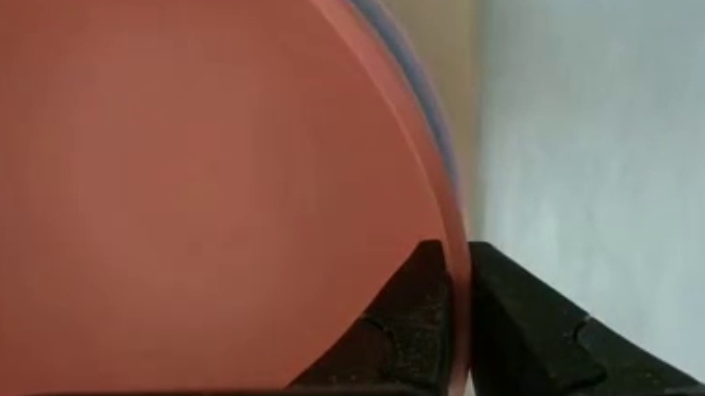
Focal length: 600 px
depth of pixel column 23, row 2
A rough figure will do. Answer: 12 centimeters
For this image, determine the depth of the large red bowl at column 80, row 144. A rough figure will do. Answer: 14 centimeters
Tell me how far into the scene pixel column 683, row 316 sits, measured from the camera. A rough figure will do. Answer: 25 centimeters
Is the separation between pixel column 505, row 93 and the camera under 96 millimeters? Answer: No
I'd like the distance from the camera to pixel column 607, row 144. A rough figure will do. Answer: 23 centimeters
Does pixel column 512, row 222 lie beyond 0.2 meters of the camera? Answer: Yes
